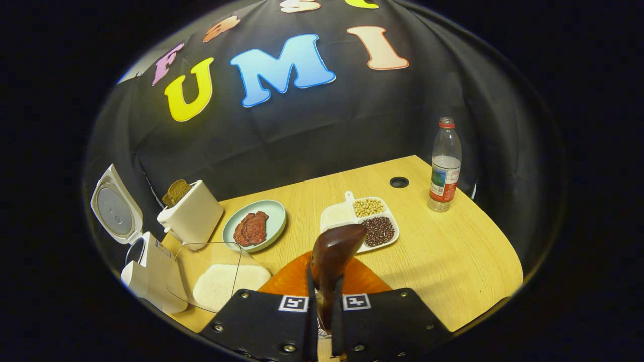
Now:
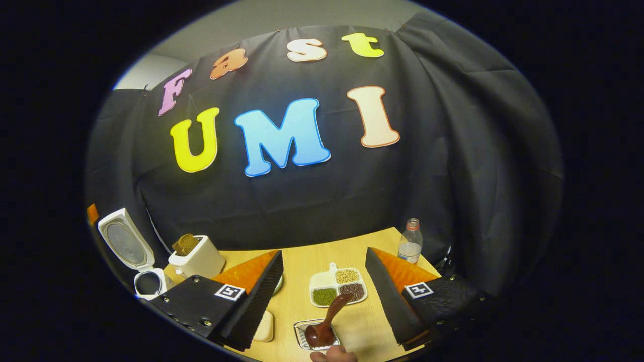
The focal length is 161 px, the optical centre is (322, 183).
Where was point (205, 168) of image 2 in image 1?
[200, 111]
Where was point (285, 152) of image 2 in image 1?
[285, 77]
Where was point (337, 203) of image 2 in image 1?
[347, 128]
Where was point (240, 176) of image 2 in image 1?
[238, 110]
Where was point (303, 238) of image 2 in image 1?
[311, 172]
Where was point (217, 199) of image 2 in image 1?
[214, 141]
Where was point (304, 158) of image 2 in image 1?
[307, 81]
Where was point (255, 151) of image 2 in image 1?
[253, 81]
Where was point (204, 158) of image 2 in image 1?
[198, 102]
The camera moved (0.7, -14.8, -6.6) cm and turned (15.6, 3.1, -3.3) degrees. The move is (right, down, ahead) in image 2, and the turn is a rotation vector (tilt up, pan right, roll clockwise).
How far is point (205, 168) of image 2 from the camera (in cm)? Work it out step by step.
Match in image 1: (200, 111)
Lens distortion: too large to triangulate
Estimated depth ≈ 55.7 cm
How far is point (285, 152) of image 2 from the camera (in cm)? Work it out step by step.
Match in image 1: (285, 77)
Lens distortion: too large to triangulate
Estimated depth ≈ 57.5 cm
